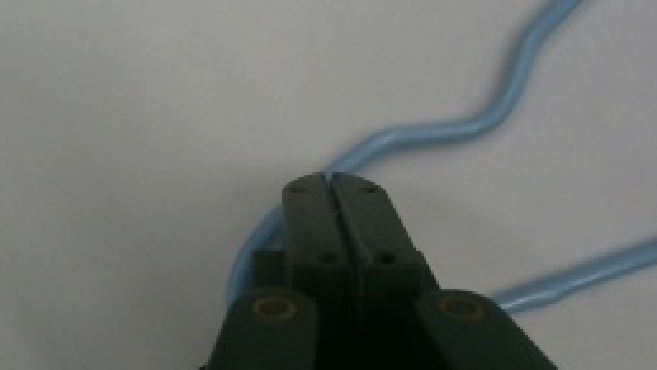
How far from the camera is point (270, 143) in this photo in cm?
11.9

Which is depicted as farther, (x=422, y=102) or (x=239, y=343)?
(x=422, y=102)

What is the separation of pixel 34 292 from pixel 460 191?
9.5 cm

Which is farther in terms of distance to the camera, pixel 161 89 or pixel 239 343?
pixel 161 89

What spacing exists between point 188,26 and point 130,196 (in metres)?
0.04

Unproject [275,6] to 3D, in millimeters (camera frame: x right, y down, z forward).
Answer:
(-12, -40, 122)

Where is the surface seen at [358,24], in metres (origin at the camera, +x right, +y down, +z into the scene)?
(0.006, -0.035, 0.122)

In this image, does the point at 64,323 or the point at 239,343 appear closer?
the point at 239,343

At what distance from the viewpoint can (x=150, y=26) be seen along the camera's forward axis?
4.78 inches

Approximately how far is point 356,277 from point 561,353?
2.58 inches

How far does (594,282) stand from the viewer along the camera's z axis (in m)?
0.12

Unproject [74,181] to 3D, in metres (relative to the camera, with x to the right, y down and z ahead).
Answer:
(-0.056, -0.001, 0.118)

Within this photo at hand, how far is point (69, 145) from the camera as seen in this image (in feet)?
0.39

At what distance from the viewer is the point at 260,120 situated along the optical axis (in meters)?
0.12

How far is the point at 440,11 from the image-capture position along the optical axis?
0.402ft

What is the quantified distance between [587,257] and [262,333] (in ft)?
0.27

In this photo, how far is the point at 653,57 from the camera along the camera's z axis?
0.402 ft

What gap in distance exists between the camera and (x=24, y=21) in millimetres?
121

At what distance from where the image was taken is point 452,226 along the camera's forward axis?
0.12m
